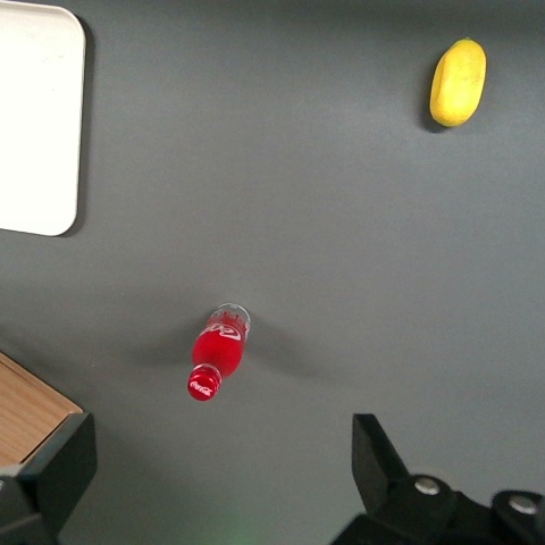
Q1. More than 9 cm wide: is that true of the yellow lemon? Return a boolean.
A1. False

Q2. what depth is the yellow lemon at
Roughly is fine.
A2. 45 cm.

